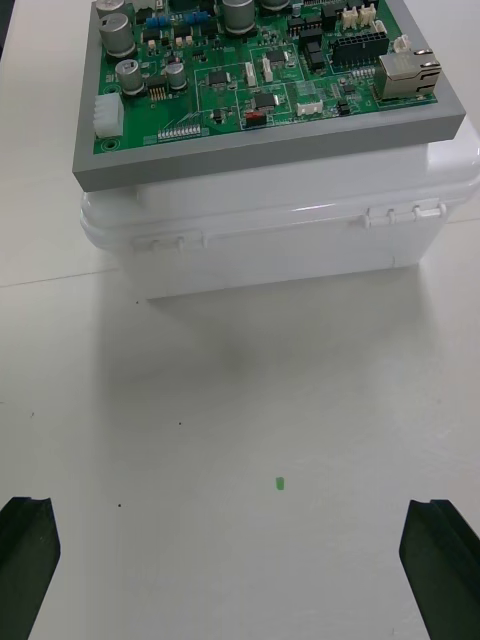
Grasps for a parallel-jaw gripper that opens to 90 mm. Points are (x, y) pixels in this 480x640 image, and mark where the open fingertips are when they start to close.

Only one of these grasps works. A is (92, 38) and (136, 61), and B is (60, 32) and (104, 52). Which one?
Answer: A

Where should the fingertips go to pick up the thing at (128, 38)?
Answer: [[88, 54], [153, 35]]

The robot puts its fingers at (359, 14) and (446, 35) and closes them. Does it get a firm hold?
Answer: No

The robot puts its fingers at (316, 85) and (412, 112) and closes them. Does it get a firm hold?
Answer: No

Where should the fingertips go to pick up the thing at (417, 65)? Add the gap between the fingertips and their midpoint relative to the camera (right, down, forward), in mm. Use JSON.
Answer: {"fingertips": [[343, 71], [467, 94]], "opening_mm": 60, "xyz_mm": [83, -118, 192]}

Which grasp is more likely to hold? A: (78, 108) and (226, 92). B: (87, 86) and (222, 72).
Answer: B

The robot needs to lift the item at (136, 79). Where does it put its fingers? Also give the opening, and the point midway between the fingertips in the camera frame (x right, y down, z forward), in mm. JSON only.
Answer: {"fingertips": [[84, 86], [227, 74]], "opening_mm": 79, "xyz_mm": [-43, -130, 211]}

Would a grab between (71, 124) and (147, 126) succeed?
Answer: Yes

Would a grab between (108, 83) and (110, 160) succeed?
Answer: No

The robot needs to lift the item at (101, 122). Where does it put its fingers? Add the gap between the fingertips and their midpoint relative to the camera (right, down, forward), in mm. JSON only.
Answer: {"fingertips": [[79, 123], [143, 115]], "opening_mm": 35, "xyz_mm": [-64, -105, 203]}

